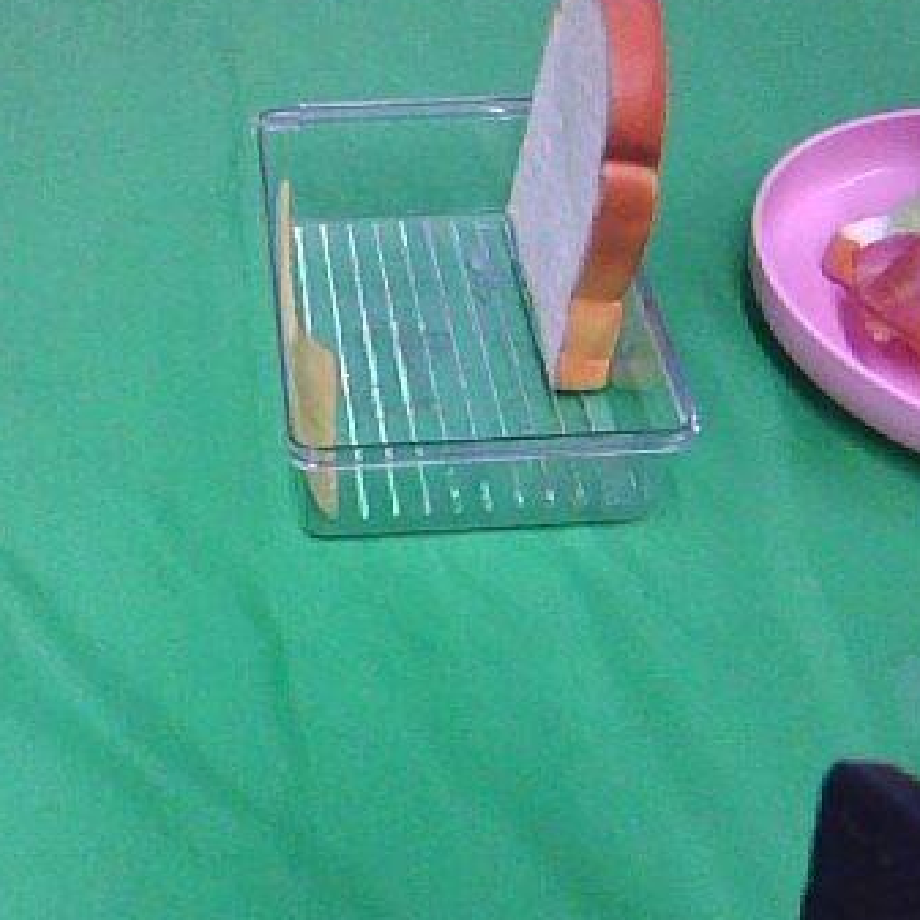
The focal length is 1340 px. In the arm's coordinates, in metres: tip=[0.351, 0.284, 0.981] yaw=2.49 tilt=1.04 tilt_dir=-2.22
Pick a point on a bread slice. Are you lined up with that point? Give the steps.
Bread slice: pixel (585, 189)
Spot straight below the gripper: below the picture
Offset right in the picture: about 0.101 m
Offset up in the picture: about 0.315 m
Picture right, in the arm's axes = (cos(yaw), sin(yaw)) = (cos(2.49), sin(2.49)) = (-0.795, 0.606)
Picture up, in the arm's axes = (-sin(yaw), cos(yaw)) = (-0.606, -0.795)
Move = offset right * picture right + offset up * picture up = 0.101 * (-0.795, 0.606) + 0.315 * (-0.606, -0.795) = (-0.271, -0.189) m
Target = tip + move = (0.351, 0.284) + (-0.271, -0.189) = (0.080, 0.095) m
Distance to move = sqrt((-0.271)^2 + (-0.189)^2) = 0.330 m
Lined up (within 0.02 m)? 0.330 >= 0.02, so no
